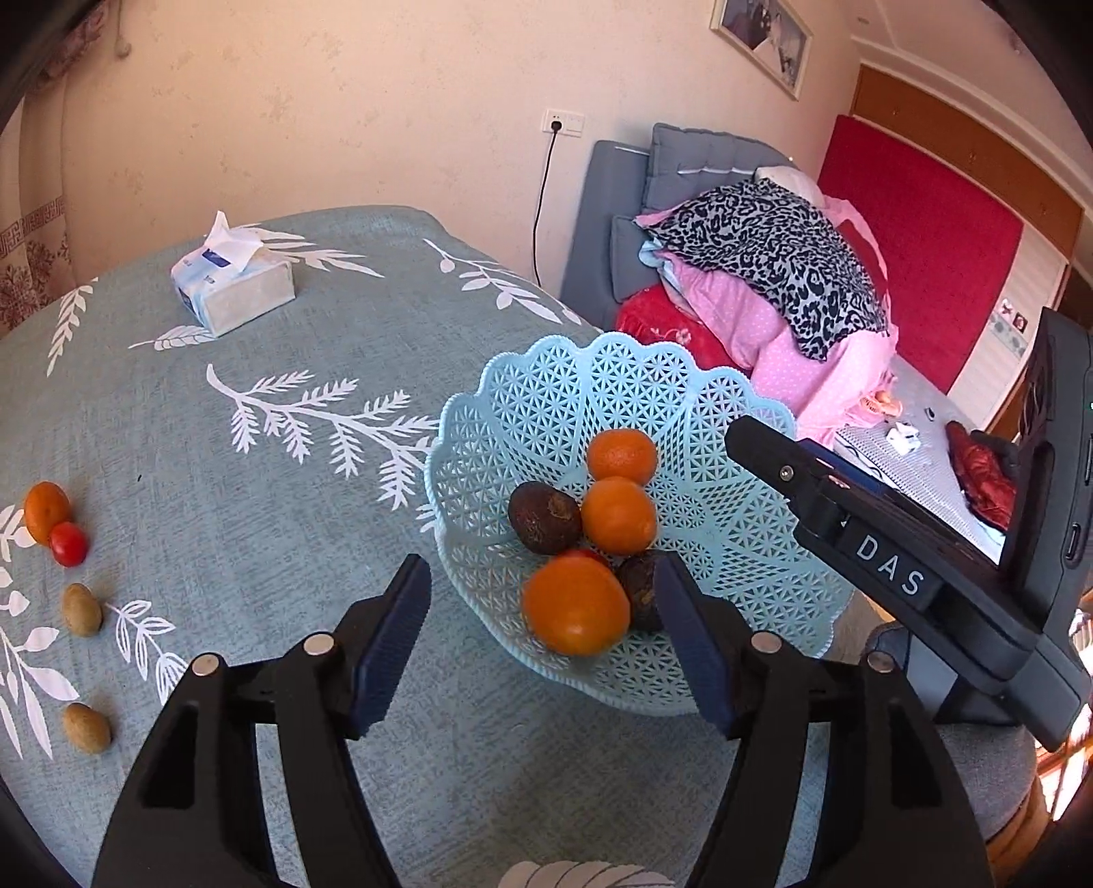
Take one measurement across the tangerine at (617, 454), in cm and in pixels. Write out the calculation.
Real span ≈ 3.8 cm
Edges: (586, 450), (657, 459)
Apparent span = √((657 - 586)² + (459 - 450)²) = 72 px
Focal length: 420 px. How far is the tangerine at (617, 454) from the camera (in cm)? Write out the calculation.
Distance = focal length × real span / apparent span = 420 × 3.8 / 72 = 22.2 cm
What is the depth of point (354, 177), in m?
0.878
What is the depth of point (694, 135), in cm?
116.8
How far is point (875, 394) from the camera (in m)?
1.216
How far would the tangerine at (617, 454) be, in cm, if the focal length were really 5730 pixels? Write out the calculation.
Distance = focal length × real span / apparent span = 5730 × 3.8 / 72 = 302.4 cm
